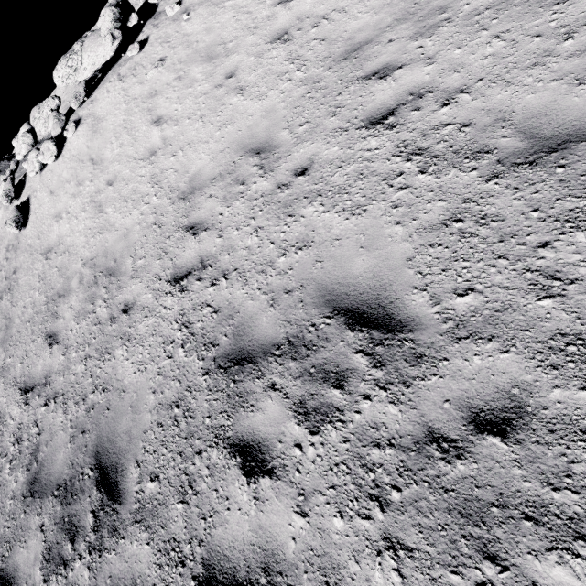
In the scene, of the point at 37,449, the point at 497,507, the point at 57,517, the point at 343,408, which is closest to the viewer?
the point at 497,507

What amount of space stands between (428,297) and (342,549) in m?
2.29

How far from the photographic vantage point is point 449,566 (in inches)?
78.5

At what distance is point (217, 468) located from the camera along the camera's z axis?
127 inches

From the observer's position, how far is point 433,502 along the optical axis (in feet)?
7.17

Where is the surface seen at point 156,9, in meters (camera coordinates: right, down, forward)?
(-4.77, -9.88, 10.21)

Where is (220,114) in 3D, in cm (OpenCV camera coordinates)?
(-167, -408, 671)

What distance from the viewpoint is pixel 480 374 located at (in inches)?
94.6

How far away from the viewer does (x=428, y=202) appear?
133 inches

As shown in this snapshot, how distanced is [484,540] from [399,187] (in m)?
3.46

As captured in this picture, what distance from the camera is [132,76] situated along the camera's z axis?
29.7 ft

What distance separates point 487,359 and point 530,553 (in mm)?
1238

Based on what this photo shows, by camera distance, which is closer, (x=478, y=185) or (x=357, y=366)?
(x=357, y=366)

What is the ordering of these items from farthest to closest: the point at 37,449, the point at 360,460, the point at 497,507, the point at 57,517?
the point at 37,449, the point at 57,517, the point at 360,460, the point at 497,507

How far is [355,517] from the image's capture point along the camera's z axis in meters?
2.39

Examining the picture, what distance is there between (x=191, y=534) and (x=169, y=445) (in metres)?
1.03

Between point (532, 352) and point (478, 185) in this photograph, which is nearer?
point (532, 352)

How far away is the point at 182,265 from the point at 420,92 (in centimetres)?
462

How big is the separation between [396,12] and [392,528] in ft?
24.5

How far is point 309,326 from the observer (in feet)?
11.5

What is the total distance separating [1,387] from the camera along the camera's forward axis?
21.0 ft

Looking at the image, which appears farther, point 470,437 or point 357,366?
point 357,366

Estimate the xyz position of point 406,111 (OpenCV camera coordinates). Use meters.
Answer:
(1.60, -2.56, 4.12)
